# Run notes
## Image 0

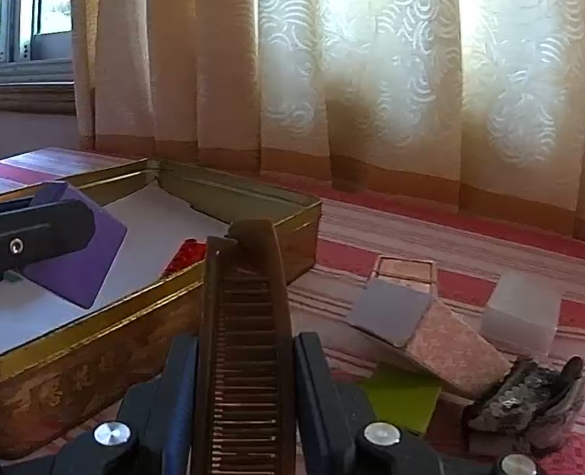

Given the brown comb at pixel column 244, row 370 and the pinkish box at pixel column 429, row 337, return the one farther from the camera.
pinkish box
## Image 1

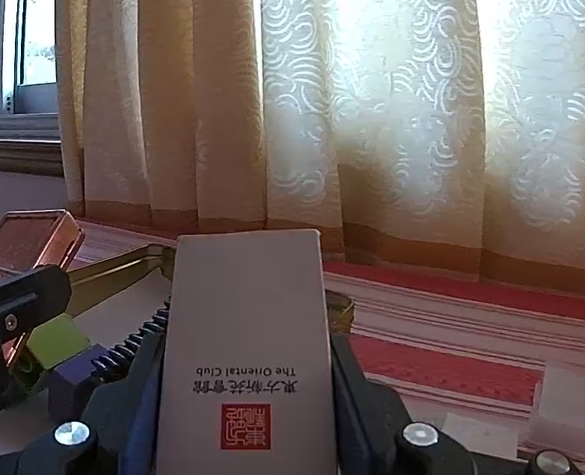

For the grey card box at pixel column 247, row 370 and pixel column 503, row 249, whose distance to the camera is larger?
pixel column 503, row 249
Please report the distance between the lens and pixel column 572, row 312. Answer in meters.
0.424
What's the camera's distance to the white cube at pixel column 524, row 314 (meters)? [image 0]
0.272
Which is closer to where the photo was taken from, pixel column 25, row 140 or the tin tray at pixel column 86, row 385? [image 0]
tin tray at pixel column 86, row 385
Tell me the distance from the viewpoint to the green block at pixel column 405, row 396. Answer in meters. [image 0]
0.183
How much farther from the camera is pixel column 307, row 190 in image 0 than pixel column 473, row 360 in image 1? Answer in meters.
0.224
